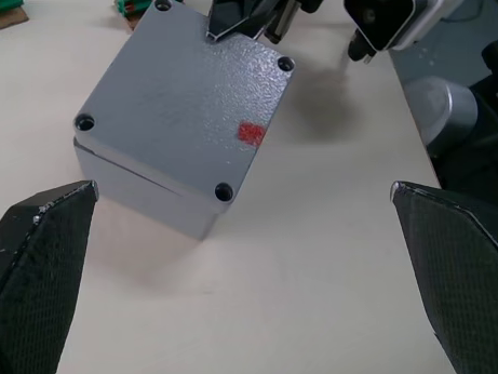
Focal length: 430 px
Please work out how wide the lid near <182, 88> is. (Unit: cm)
6.8 cm
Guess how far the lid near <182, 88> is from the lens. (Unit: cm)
17.5 cm
